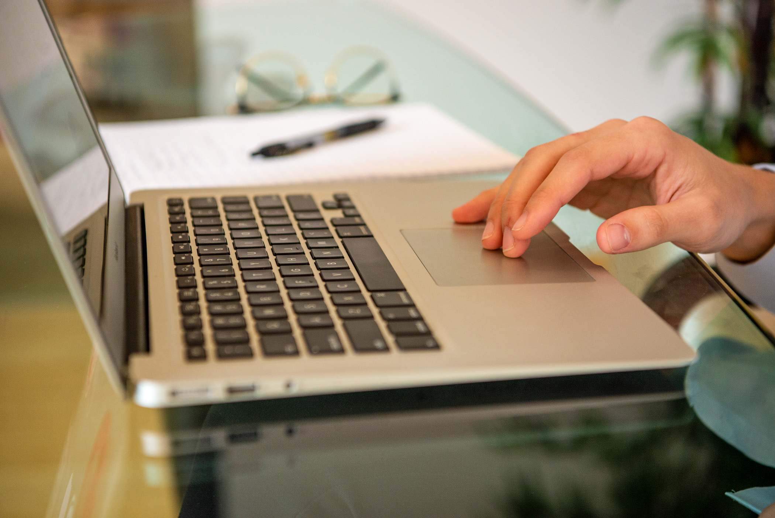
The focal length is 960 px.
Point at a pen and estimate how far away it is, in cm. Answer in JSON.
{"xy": [317, 139], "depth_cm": 67.0}
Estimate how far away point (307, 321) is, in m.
0.407
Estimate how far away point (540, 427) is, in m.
0.403
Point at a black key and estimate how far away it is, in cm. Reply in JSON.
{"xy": [372, 264], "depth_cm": 45.9}
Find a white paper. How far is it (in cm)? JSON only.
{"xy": [323, 162], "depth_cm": 63.3}
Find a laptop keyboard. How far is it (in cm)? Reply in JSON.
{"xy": [285, 279], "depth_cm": 44.2}
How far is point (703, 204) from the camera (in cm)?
48.1
